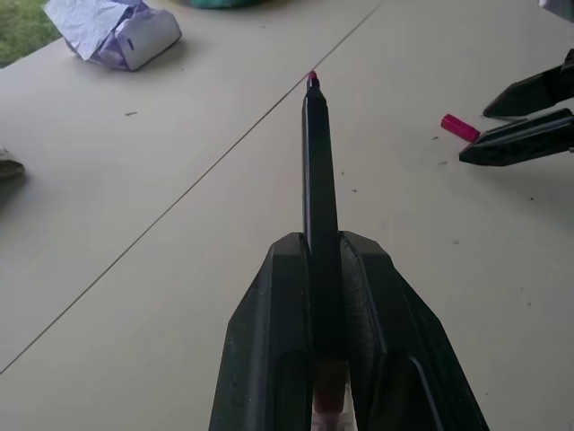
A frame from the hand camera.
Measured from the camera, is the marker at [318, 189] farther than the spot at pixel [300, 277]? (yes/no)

yes

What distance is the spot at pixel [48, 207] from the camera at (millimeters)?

About 273 millimeters from the camera.

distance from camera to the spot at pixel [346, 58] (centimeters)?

Estimated at 36.8 centimeters.

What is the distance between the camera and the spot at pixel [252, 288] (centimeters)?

That's 7.5 centimeters.

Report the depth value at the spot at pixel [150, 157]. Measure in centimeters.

29.9 centimeters from the camera.

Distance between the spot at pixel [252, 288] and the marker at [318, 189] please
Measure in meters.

0.038 meters

